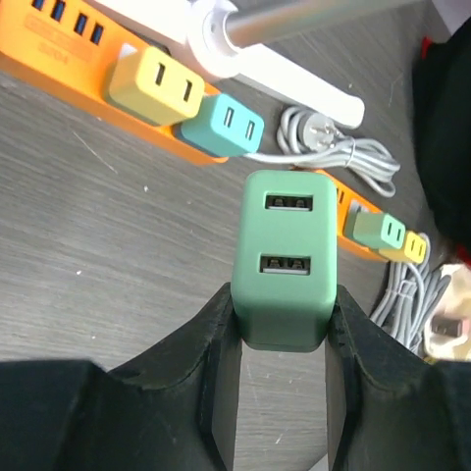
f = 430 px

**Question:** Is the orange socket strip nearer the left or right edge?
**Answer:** left

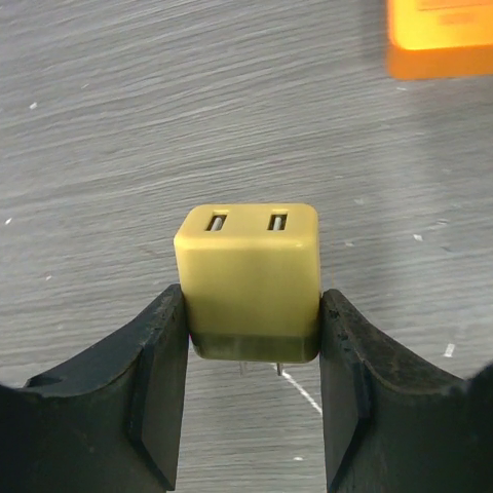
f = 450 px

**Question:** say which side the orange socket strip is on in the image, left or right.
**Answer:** right

